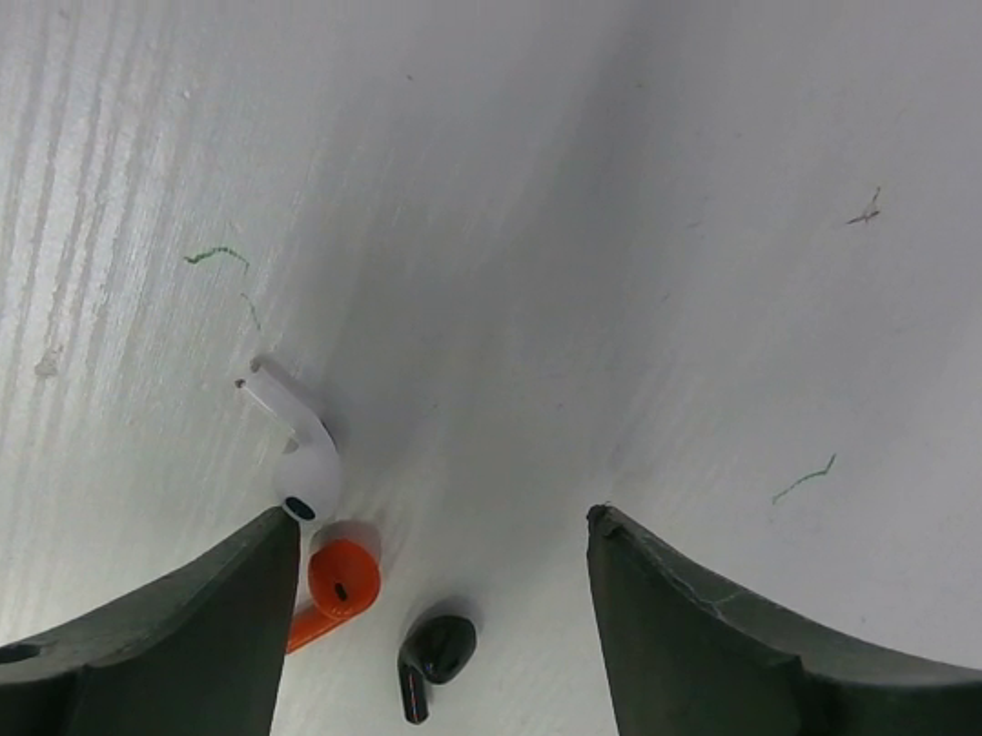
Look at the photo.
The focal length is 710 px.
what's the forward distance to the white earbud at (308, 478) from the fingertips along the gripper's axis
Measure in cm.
0.6 centimetres.
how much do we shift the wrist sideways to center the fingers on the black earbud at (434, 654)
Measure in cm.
Left 0.2 centimetres.
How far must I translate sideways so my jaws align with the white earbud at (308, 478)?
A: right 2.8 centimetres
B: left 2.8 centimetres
B
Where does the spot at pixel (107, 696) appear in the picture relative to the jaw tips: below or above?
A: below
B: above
A
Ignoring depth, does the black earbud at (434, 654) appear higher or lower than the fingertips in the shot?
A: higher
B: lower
B
